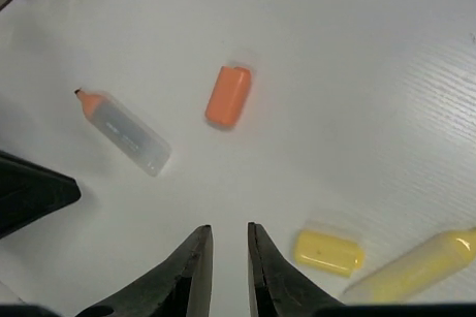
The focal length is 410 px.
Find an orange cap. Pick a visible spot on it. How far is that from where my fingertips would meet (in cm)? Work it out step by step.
Where the fingertips would meet: pixel (229, 233), depth ~ 14.9 cm
Orange cap: pixel (231, 90), depth ~ 28.5 cm
Ahead = object depth - fingertip depth = 28.5 - 14.9 = 13.6 cm
Right of the fingertips ~ -0.3 cm
Down from the fingertips ~ -8.2 cm
Total distance = sqrt(ahead**2 + right**2 + down**2) = sqrt(13.6**2 + (-0.3)**2 + (-8.2)**2) = 15.9 cm
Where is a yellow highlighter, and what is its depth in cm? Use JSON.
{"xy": [451, 250], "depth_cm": 24.5}
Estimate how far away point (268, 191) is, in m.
0.29
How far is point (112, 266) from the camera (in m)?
0.33
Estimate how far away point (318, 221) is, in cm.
28.1
